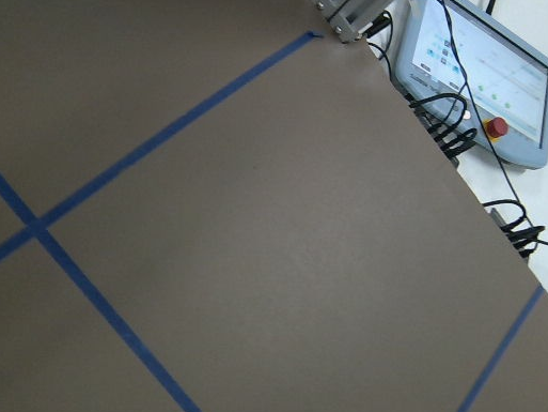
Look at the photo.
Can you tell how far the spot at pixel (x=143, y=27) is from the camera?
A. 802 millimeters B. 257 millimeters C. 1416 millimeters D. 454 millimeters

D

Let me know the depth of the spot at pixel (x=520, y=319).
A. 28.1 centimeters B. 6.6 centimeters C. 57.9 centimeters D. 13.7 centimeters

C

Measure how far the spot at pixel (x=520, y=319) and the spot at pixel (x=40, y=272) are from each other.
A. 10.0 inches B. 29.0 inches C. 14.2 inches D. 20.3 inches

D

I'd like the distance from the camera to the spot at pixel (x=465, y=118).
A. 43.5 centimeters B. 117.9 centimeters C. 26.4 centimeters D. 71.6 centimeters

D

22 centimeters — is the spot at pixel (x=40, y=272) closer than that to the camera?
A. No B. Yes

A

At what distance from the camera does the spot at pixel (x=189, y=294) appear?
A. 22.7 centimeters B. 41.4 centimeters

B

